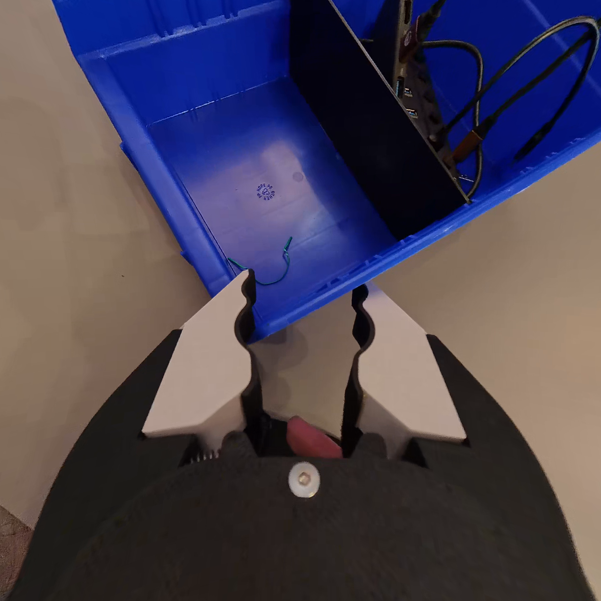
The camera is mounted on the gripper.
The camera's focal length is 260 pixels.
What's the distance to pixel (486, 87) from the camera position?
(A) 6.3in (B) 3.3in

A

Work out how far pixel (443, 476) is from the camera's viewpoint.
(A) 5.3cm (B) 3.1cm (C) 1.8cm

A

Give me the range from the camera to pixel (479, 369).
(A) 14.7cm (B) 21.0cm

B

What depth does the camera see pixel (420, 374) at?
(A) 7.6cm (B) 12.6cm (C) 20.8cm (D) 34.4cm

A

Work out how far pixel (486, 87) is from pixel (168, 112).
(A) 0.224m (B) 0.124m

A

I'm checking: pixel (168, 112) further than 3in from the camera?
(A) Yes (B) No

A

